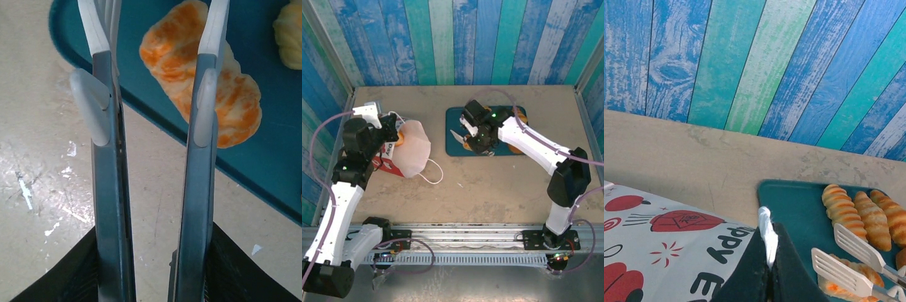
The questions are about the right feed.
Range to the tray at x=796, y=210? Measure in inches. I'd say 20.1 inches.
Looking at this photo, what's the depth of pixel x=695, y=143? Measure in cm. The depth is 56.2 centimeters.
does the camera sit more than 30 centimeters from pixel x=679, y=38 Yep.
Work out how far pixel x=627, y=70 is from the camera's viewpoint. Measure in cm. I'd estimate 51.5 centimeters.
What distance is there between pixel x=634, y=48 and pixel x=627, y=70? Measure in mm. Roughly 53 millimeters in a straight line.
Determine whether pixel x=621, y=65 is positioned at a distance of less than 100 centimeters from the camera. Yep.
